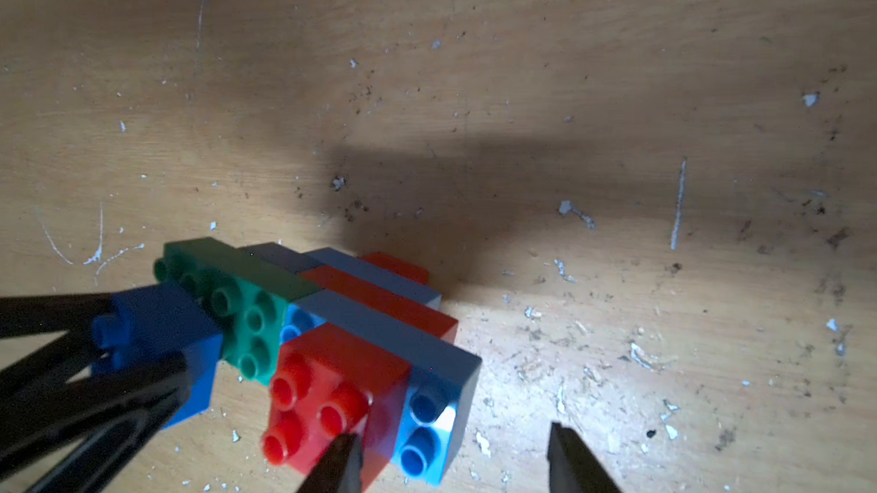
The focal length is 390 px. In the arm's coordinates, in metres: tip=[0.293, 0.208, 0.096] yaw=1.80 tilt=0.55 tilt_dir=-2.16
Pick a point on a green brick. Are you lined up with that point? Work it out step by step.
Green brick: pixel (245, 291)
Spot straight below the gripper: (466, 424)
Error right in the image ≈ -0.079 m
Error up in the image ≈ 0.028 m
Image right, in the arm's axes = (cos(yaw), sin(yaw)) = (cos(1.80), sin(1.80)) = (-0.227, 0.974)
Image up, in the arm's axes = (-sin(yaw), cos(yaw)) = (-0.974, -0.227)
Move = error right * image right + error up * image up = -0.079 * (-0.227, 0.974) + 0.028 * (-0.974, -0.227) = (-0.009, -0.083) m
New position = tip + move = (0.293, 0.208) + (-0.009, -0.083) = (0.284, 0.125) m
Length of the move = sqrt((-0.009)^2 + (-0.083)^2) = 0.083 m
Lined up (within 0.02 m)? 0.083 >= 0.02, so no
